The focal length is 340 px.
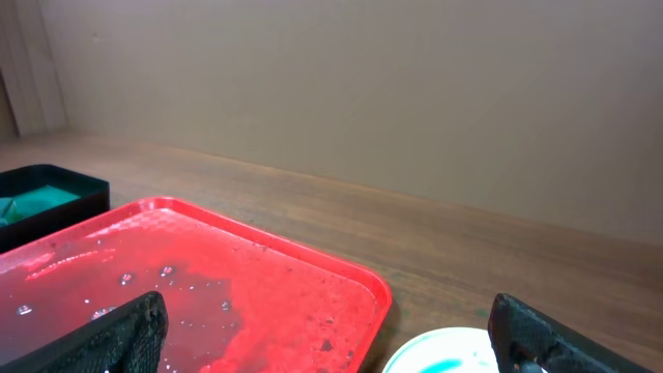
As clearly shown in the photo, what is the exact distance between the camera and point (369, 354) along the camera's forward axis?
305mm

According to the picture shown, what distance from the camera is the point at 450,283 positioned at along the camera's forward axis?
0.405 m

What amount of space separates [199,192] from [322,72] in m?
0.308

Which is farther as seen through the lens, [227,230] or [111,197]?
[111,197]

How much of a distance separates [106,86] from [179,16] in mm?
299

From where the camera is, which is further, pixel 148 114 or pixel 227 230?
pixel 148 114

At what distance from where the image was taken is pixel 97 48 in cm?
78.2

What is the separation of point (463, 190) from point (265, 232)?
1.171ft

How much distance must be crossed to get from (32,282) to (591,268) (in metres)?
0.678

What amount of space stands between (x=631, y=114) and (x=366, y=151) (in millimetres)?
394

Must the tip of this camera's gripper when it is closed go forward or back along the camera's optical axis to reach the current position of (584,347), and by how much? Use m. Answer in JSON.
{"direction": "back", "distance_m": 0.031}

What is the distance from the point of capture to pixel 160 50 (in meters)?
0.722

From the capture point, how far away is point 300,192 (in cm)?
61.6

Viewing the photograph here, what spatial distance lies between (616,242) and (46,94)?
4.130 feet

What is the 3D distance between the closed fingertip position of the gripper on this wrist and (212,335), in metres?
0.261

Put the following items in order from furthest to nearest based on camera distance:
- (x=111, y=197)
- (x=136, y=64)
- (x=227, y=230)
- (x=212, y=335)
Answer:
(x=136, y=64)
(x=111, y=197)
(x=227, y=230)
(x=212, y=335)

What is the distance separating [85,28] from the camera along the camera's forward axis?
776 mm

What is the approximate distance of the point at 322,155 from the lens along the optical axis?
0.669 metres

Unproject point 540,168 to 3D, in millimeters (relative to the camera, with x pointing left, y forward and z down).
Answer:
(-340, 536, -27)

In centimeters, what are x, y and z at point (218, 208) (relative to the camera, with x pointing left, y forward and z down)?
(17.7, 53.9, 3.8)

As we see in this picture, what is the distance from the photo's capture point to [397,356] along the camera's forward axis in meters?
0.272

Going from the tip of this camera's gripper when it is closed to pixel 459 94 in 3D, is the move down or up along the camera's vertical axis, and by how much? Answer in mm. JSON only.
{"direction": "up", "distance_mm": 181}

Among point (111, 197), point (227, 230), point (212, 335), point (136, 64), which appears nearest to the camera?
point (212, 335)

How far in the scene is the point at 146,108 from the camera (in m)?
0.794

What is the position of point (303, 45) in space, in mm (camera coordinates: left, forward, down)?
(46, 606, -253)

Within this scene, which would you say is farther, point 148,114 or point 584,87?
point 148,114

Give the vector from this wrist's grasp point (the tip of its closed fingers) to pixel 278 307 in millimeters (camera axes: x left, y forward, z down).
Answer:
(52, 252, 91)
